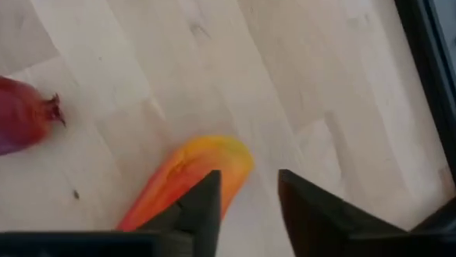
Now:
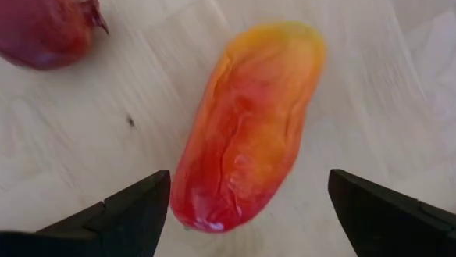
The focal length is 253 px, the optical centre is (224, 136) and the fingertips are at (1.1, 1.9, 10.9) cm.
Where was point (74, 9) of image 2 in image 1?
[38, 107]
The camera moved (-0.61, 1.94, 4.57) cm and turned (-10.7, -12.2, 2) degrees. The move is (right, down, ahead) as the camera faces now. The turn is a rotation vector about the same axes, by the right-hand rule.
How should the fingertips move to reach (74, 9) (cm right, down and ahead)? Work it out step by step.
Match in image 1: (38, 107)
Lens distortion: small
With the camera's turn undone = (38, 107) rotated by (10.7, 12.2, -2) degrees = (105, 69)
Shift in y = 69 - 9 = 60 px
Pixels from centre = 69 - 136 = -67 px
Depth = (focal length * move down - pixels from centre * move ahead) / shift = (253 * 1.94 - (-67) * 4.57) / 60 = (490.82 - (-306.19)) / 60 = 797.01 / 60 = 13.3 cm
Right of the camera ≈ -8.0 cm
Down from the camera ≈ -6.8 cm
From the fingertips = (right, down, depth) - fingertips = (-8.0, -6.8, 13.3) - (1.1, 1.9, 10.9) = (-9.1, -8.7, 2.4) cm
If I closed now, would that point be between the fingertips? no
